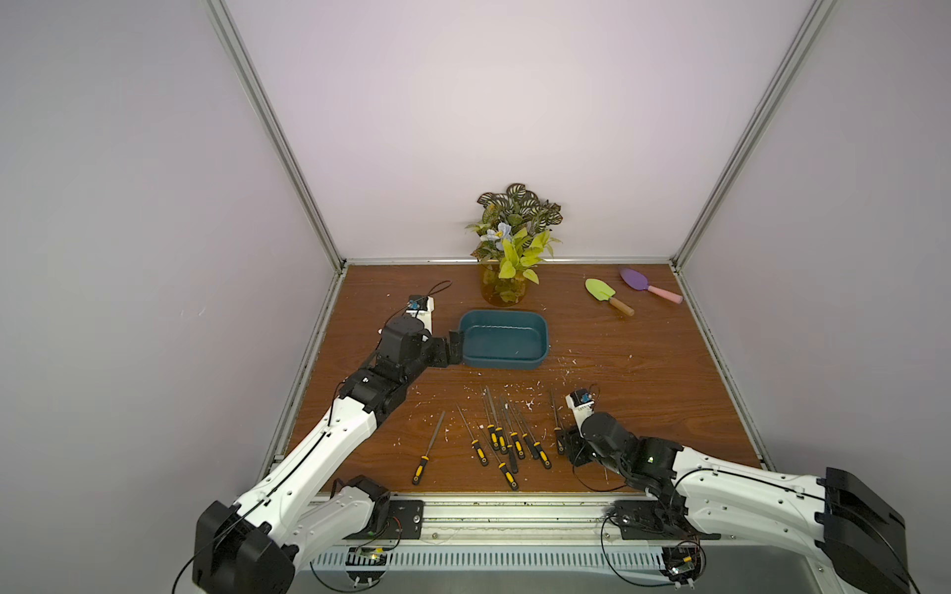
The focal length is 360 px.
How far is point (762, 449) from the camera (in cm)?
89.0
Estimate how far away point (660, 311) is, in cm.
111.9
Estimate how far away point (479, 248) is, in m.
1.02
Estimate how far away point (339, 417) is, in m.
0.51
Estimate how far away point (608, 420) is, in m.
0.64
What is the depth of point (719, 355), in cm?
106.3
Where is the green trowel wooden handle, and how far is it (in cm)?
(601, 290), 115.8 cm
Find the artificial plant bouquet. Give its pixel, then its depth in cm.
(515, 224), 105.4 cm
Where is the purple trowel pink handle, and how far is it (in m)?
(636, 280), 1.188 m
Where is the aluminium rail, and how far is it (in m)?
(454, 521), 0.769 m
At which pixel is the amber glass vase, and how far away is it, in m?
(498, 291), 1.130 m
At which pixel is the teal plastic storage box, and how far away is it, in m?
(505, 340), 1.055 m
